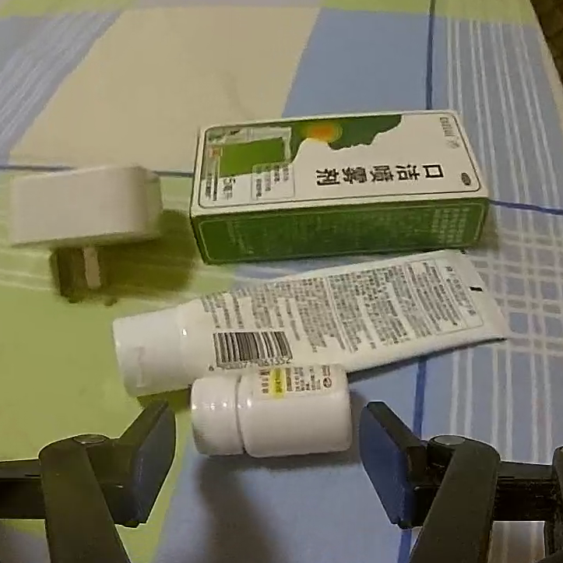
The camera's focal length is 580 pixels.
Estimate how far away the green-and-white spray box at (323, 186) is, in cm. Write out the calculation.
Physical size ≈ 11.2 cm
Endpoints: (193, 195), (479, 176)
Size in pixels = sqrt((479 - 193)^2 + (195 - 176)^2) = 287 px
Distance = focal length * physical size / size in pixels = 580 * 11.2 / 287 = 22.6 cm
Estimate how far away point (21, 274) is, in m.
0.24
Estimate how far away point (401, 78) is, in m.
0.31
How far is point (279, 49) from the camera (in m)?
0.34
